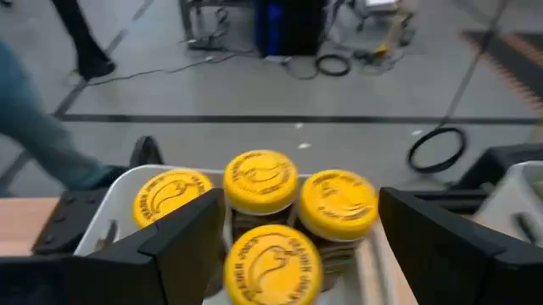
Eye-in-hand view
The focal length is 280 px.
Q1. Suppose the image is mirrored top-to-bottom; is the yellow-lidded spice jar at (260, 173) then positioned lower in it than the yellow lid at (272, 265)?
A1. yes

Q2. Starting a slow upward pan at the bottom of the picture, which would a viewer see before the other: the yellow lid or the yellow-lidded spice jar?
A2. the yellow lid

